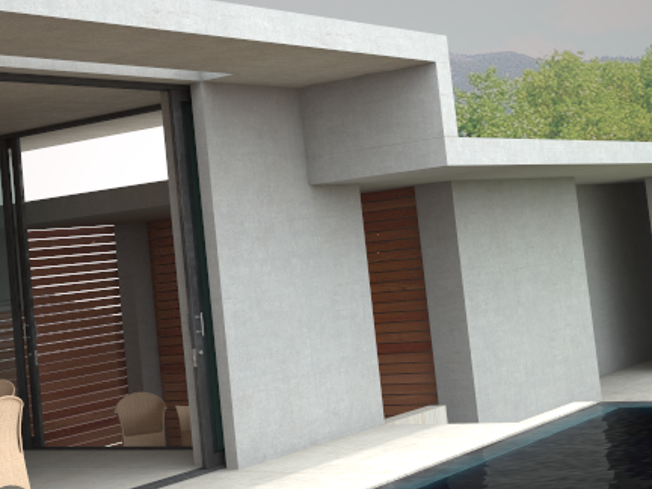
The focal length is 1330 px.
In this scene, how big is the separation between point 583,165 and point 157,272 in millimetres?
6101

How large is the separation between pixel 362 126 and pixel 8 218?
4.10m

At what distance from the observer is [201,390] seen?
1130 cm

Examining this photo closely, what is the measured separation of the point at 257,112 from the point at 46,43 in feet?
11.3

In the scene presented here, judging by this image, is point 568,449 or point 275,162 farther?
point 275,162

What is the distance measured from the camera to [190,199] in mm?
11419

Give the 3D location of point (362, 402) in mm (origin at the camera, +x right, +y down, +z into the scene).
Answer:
(350, 1488, 12910)

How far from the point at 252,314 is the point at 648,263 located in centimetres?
1316

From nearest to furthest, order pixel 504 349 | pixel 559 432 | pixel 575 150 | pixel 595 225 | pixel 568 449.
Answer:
1. pixel 568 449
2. pixel 559 432
3. pixel 575 150
4. pixel 504 349
5. pixel 595 225

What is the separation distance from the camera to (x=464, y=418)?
14828 millimetres

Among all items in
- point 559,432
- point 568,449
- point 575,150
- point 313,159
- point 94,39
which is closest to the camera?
point 94,39

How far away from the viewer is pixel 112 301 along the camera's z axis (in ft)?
58.1

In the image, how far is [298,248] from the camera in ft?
40.2

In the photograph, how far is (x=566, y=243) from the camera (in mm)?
17056

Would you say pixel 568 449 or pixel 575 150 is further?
pixel 575 150

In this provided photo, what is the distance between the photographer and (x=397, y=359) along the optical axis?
1556 centimetres

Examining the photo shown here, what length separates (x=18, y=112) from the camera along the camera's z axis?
12.1 metres

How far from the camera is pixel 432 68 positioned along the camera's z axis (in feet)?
38.3

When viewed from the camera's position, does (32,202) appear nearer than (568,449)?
No

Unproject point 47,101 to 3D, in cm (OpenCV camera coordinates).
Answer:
(-245, -125, 1162)

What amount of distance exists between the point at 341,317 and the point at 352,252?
66cm

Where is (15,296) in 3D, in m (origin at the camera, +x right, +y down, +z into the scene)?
(-3.20, 0.53, 13.82)

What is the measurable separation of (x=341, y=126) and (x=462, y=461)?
3335mm
